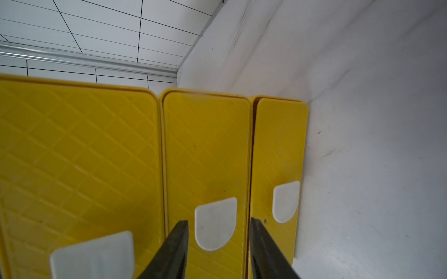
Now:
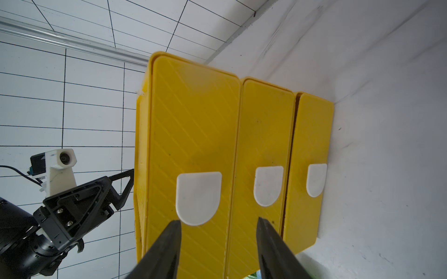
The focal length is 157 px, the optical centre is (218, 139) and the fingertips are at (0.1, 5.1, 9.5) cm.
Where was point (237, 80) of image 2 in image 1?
[150, 97]
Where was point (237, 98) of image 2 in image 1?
[152, 122]
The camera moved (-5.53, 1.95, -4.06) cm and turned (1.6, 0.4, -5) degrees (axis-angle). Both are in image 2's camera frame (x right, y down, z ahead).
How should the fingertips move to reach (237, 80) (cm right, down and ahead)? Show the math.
Match in image 1: (150, 97)
Lens distortion: small
Without the rotation = (150, 97) rotated by (-1.6, -0.4, 5) degrees = (153, 96)
Shift in x = 153 - 237 = -84 px
Pixels from centre = 153 - 218 = -65 px
Depth = (focal length × move right - pixels from centre × move ahead) / shift = (157 × (-5.53) - (-65) × (-4.06)) / (-84) = (-868.21 - 263.9) / (-84) = -1132.11 / (-84) = 13.5 cm
Right of the camera ≈ 1.6 cm
Down from the camera ≈ -4.8 cm
Offset = (right, down, depth) - fingertips = (1.6, -4.8, 13.5) - (0.1, 5.1, 9.5) = (1.5, -9.9, 4.0) cm
Between the fingers? no
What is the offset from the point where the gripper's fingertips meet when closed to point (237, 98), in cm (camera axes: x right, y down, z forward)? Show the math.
Match in image 1: (152, 122)
Lens distortion: small
Without the rotation = (152, 122) rotated by (-1.6, -0.4, 5) degrees = (152, 121)
Shift in x = 152 - 237 = -85 px
Pixels from centre = 152 - 218 = -66 px
Depth = (focal length × move right - pixels from centre × move ahead) / shift = (157 × (-5.53) - (-66) × (-4.06)) / (-85) = (-868.21 - 267.96) / (-85) = -1136.17 / (-85) = 13.4 cm
Right of the camera ≈ 1.6 cm
Down from the camera ≈ -3.3 cm
Offset = (right, down, depth) - fingertips = (1.6, -3.3, 13.4) - (0.1, 5.1, 9.5) = (1.5, -8.4, 3.9) cm
Between the fingers? no
